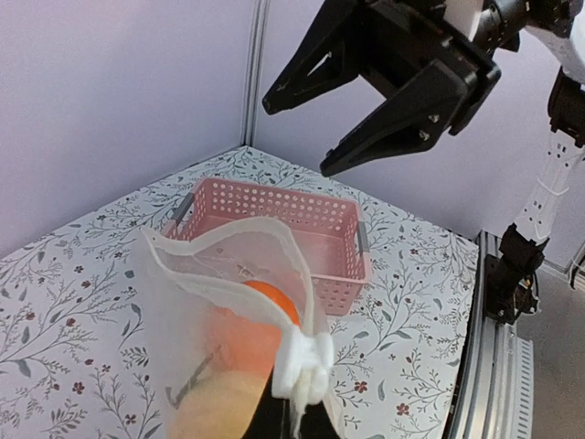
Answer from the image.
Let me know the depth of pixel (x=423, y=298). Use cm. 48.7 cm
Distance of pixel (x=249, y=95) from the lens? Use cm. 87.9 cm
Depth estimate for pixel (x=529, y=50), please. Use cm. 48.2 cm
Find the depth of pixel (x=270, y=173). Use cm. 78.3 cm
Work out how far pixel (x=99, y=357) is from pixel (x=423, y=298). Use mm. 501 mm
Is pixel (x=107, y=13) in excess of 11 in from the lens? yes
